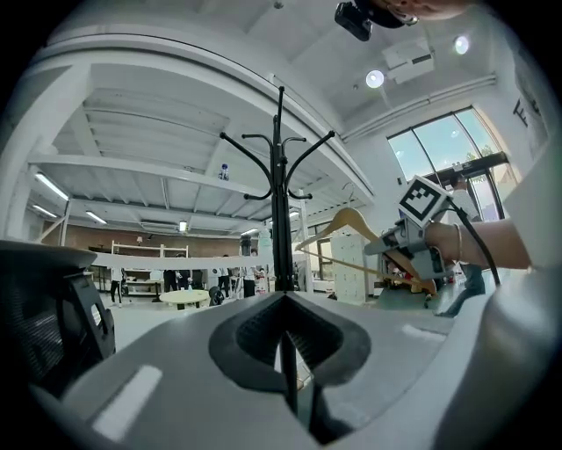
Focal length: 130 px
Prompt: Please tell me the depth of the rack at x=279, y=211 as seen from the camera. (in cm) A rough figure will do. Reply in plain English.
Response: From where the picture was taken, the rack at x=279, y=211 is about 37 centimeters away.

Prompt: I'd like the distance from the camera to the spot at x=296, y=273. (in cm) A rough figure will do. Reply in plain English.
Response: Measured from the camera, the spot at x=296, y=273 is 461 centimeters away.

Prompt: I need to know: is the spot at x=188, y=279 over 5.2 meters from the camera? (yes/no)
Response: no

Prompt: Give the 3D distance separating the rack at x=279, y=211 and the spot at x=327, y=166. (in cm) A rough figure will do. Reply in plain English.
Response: The straight-line distance between the rack at x=279, y=211 and the spot at x=327, y=166 is 170 centimeters.

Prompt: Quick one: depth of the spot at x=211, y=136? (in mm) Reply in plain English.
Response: In this image, the depth of the spot at x=211, y=136 is roughly 1321 millimeters.

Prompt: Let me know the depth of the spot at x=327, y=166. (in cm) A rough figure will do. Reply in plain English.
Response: The distance from the camera to the spot at x=327, y=166 is 174 centimeters.

